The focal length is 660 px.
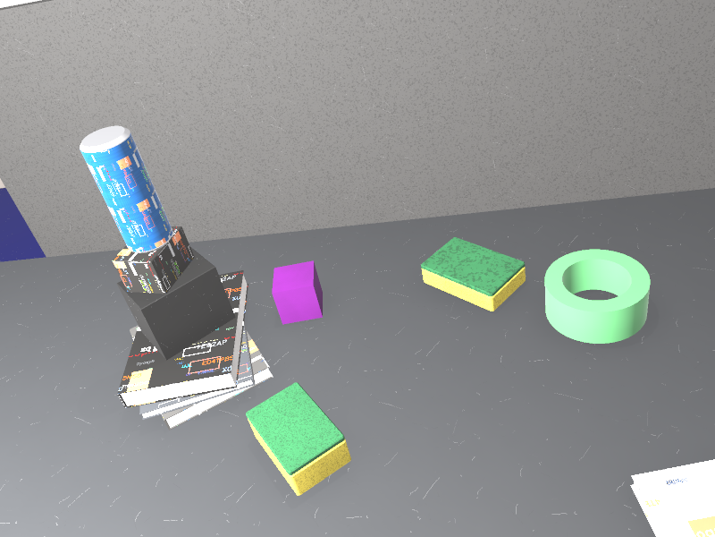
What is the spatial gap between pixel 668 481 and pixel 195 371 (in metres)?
0.500

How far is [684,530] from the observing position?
548mm

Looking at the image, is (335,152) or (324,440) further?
(335,152)

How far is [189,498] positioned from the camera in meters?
0.686

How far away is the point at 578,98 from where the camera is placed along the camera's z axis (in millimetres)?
1232

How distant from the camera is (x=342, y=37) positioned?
120.4 cm

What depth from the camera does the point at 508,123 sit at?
127.6cm

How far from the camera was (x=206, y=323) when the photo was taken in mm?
799

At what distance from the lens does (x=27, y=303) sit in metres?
1.040

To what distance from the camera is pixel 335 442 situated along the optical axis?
0.658m

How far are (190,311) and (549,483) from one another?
1.433ft

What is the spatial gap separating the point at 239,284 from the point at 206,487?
28.0 centimetres

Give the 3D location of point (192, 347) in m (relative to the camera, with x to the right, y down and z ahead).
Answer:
(-0.199, 0.095, 0.794)

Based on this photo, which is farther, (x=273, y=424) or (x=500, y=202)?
(x=500, y=202)

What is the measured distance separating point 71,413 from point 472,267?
0.537 m

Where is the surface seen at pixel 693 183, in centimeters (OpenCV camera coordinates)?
(66.9, -17.0, 131.4)

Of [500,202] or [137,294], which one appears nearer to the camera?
[137,294]
